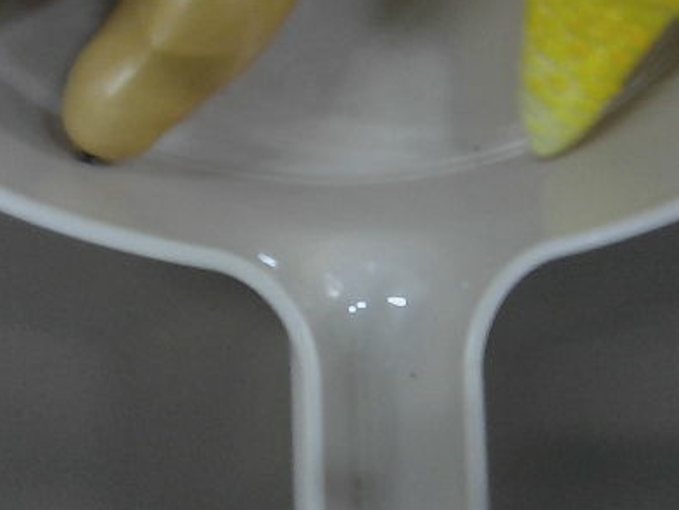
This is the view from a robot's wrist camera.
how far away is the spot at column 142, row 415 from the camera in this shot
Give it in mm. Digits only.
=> 203
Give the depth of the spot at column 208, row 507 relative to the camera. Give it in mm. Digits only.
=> 211
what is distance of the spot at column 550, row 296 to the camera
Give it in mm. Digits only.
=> 211
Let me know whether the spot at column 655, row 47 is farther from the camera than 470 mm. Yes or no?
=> no
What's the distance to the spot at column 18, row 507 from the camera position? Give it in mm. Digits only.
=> 204
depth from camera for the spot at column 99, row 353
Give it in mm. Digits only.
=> 197
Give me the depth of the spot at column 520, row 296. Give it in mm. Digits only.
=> 209
